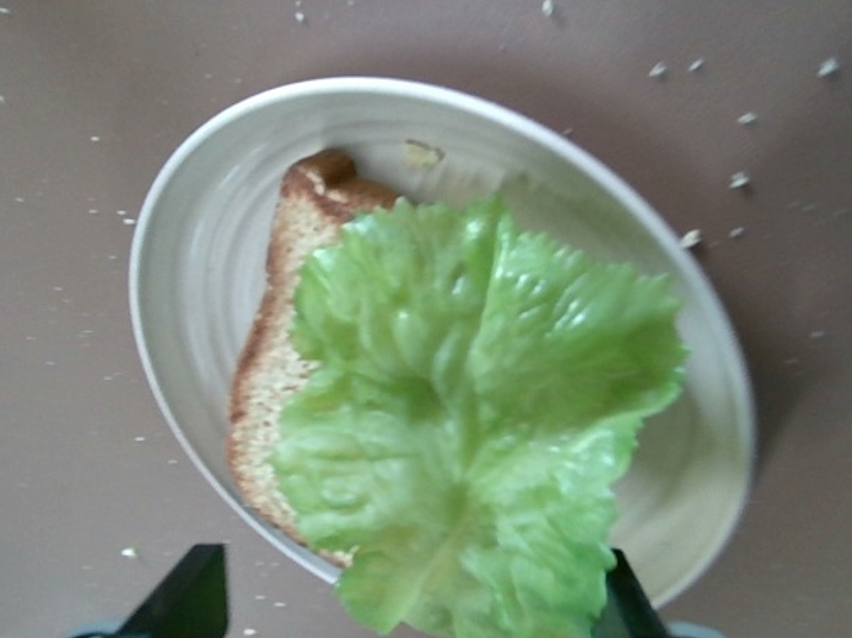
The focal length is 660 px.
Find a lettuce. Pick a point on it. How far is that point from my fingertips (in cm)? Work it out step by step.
Where the fingertips would meet: at (415, 566), depth ≈ 16.4 cm
Lettuce: at (471, 412), depth ≈ 12.6 cm
Ahead = object depth - fingertip depth = 12.6 - 16.4 = -3.8 cm
Right of the fingertips ≈ 1.3 cm
Down from the fingertips ≈ -4.4 cm
Distance = sqrt(ahead^2 + right^2 + down^2) = sqrt((-3.8)^2 + 1.3^2 + (-4.4)^2) = 6.0 cm
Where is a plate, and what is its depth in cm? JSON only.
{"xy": [183, 294], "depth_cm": 21.9}
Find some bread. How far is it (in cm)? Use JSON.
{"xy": [294, 242], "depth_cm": 18.4}
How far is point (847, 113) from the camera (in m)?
0.143
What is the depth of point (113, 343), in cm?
27.6
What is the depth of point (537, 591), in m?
0.126
